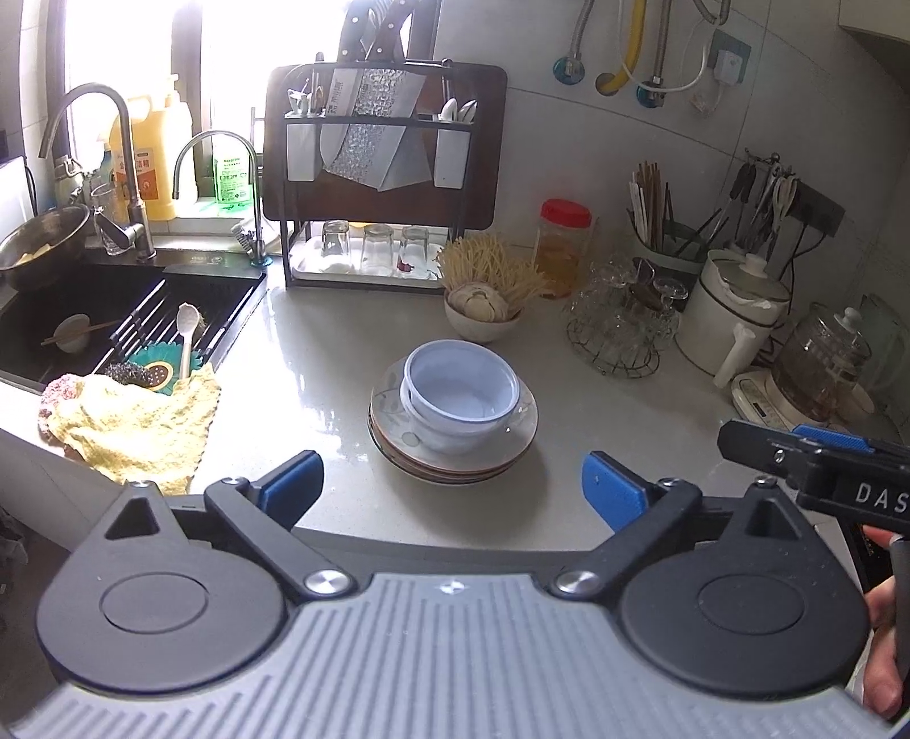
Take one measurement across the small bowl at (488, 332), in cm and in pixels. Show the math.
Real size: about 9.0 cm
Opposite edges: (447, 317), (510, 331)
Size in pixels = sqrt((510 - 447)^2 + (331 - 317)^2) = 65 px
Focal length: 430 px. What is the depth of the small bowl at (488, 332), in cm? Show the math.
Distance = focal length * real size / size in pixels = 430 * 9.0 / 65 = 59.5 cm
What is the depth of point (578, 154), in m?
0.69
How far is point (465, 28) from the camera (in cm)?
55.1
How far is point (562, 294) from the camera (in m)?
0.77
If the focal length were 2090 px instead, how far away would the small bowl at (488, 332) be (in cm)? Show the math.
Distance = focal length * real size / size in pixels = 2090 * 9.0 / 65 = 289.4 cm
